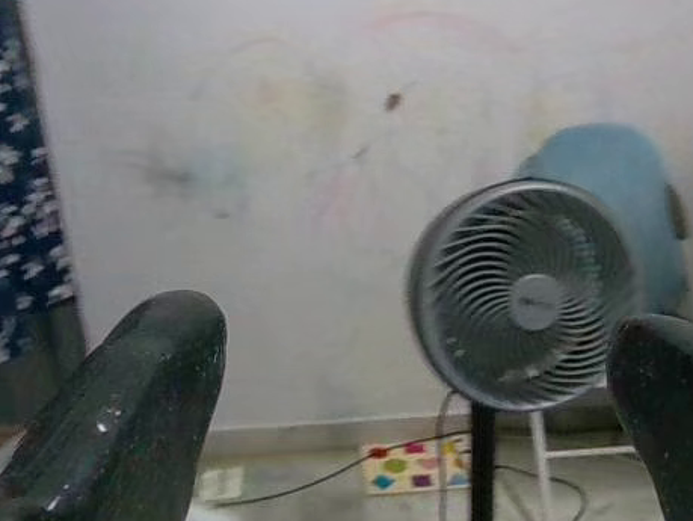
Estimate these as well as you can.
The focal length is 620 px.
**How much is the distance from the spot at (580, 302) to the spot at (153, 336), in m?**
0.655

**Check whether the spot at (536, 215) lies at a greater depth than the spot at (153, 336).**
Yep.

**Is the spot at (580, 302) nearer to the camera than the spot at (40, 429), or the other way round?**
spot at (40, 429)

**Guess how far the spot at (523, 329) is from the lens. [m]**
0.656

**Find the distance between the spot at (523, 234) and the spot at (523, 329). [m]**
0.103

